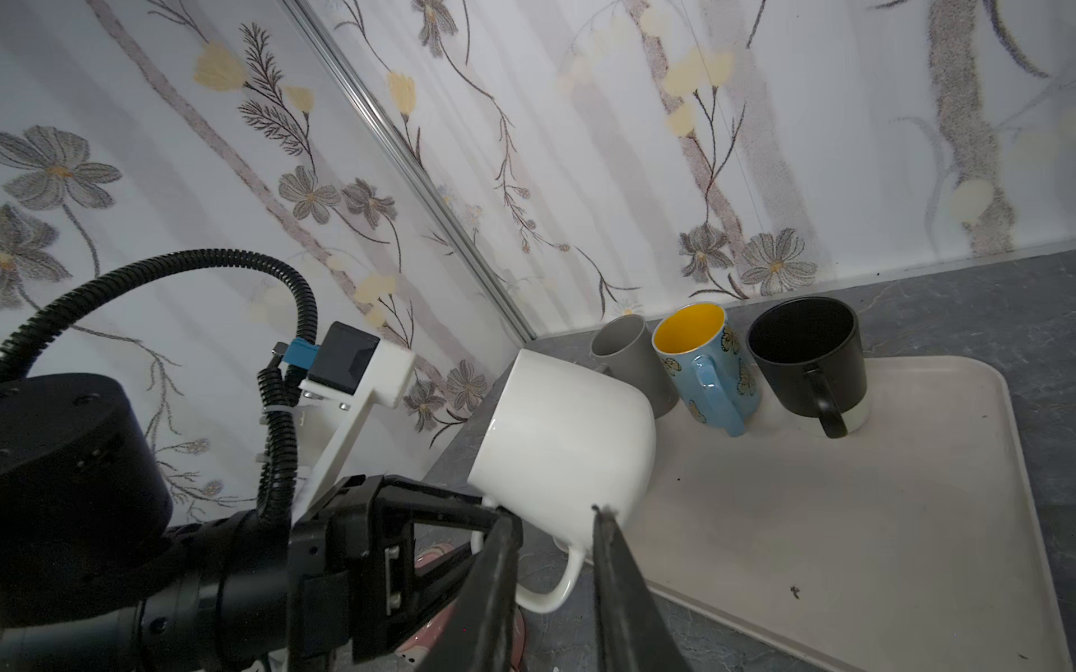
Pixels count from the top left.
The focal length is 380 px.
Q: If I'm looking through this camera, how far away is the black mug at x=805, y=346?
A: 0.383m
Q: I want to know how far the tray is from the camera.
A: 0.286m
Q: What does the black mug at x=805, y=346 measure lengthwise?
A: 0.106m
